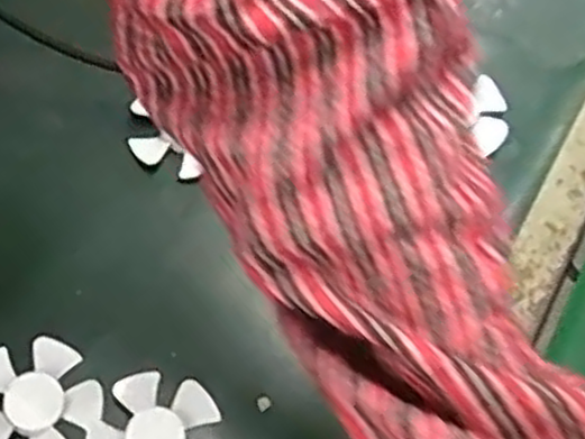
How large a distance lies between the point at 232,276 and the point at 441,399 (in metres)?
0.244

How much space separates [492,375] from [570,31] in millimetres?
390

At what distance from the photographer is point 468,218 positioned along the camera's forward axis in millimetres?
300

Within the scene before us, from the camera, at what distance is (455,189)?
0.966 ft

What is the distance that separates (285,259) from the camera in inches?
11.91

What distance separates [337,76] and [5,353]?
274 millimetres

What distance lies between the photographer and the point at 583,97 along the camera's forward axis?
574 millimetres

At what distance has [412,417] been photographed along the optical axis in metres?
0.290

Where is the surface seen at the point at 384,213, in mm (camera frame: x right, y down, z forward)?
(31, -2, 292)

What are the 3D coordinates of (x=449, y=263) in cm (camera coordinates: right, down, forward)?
(5.4, 1.5, 29.8)

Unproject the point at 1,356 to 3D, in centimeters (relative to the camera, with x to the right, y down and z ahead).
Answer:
(-16.1, 7.6, 45.7)

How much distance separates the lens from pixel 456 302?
29.9 cm

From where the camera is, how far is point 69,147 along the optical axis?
1.731 feet

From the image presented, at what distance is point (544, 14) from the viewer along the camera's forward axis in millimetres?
617

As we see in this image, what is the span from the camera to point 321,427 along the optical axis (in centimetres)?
48.7

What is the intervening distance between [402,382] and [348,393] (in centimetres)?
2.0

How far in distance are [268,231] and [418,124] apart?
64 millimetres
